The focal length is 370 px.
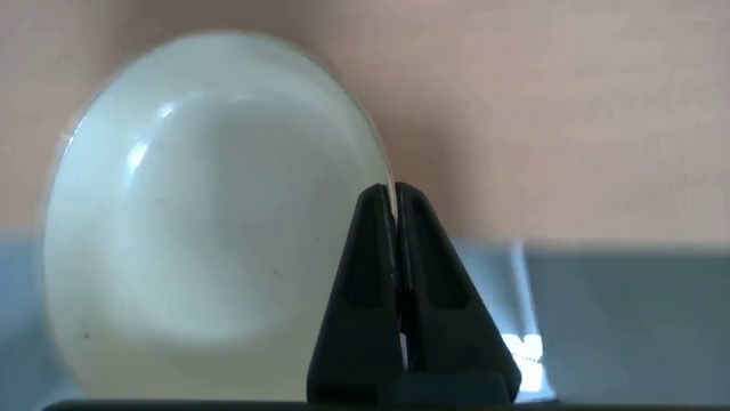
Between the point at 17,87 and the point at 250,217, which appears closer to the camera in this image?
the point at 250,217

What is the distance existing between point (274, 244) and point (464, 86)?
10.5 centimetres

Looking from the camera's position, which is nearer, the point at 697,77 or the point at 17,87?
the point at 697,77

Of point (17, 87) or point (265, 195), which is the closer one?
point (265, 195)

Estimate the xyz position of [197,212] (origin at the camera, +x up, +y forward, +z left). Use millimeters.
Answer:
(-4, 157, 69)

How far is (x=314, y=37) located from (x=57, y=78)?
13.9cm

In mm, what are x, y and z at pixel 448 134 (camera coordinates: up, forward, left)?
(30, 160, -38)

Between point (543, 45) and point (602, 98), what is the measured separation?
3.3cm

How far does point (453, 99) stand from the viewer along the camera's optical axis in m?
0.16

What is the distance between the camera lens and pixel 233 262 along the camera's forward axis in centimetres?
15.4

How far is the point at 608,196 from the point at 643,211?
1.5 cm

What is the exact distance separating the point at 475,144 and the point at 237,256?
0.361 ft

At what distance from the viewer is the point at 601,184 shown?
151 mm

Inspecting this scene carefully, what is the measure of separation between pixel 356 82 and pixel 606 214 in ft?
0.39

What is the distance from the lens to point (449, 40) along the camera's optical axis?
15.9cm

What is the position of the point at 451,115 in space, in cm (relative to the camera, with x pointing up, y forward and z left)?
(3.8, 16.0, -3.9)

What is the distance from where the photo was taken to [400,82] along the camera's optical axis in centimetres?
16.2

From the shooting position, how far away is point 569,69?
0.497 feet

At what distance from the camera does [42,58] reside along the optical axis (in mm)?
191

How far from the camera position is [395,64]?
16.2 cm

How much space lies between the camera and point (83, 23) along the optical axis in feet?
0.61
